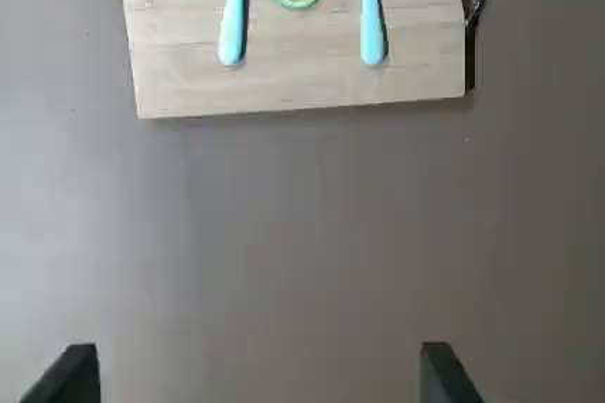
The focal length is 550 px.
[request] Could you work out how far sideways the hand has to go to line up with the cutting board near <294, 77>, in centimeters? Tell me briefly.
[reply] From here, 0.7 cm right.
[request] would 30 cm of forward travel leave the gripper short of the cutting board
[reply] Yes.
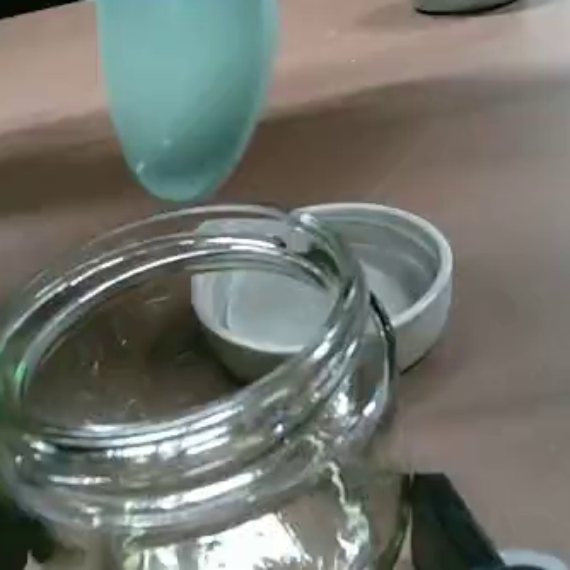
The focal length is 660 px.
[request] Could you work out how far sideways the hand has to go to line up with the pale green IKEA spoon near <181, 28>, in centimeters? Tell me briefly.
[reply] From here, 1.8 cm left.
[request] would 3 cm of forward travel leave the gripper short of the pale green IKEA spoon near <181, 28>
[reply] Yes.
